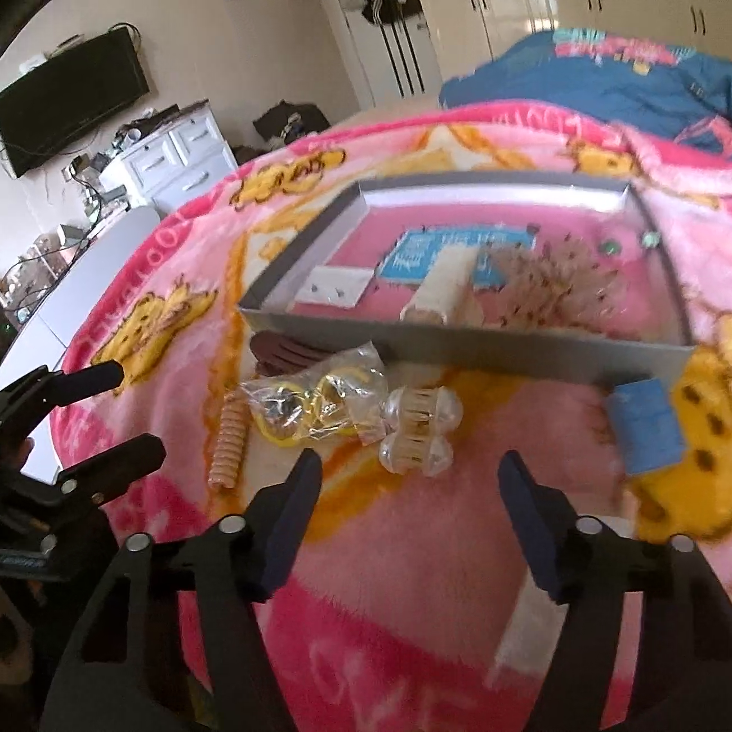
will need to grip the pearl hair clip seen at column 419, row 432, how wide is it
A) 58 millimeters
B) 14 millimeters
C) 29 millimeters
C)
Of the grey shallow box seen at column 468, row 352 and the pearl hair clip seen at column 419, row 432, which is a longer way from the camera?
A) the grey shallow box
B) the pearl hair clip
A)
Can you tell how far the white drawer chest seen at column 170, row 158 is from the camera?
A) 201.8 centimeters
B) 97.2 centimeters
B)
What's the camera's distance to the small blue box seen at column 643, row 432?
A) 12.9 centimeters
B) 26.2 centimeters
A)
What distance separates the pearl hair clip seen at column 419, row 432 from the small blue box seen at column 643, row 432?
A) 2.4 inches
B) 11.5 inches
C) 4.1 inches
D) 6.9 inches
C)
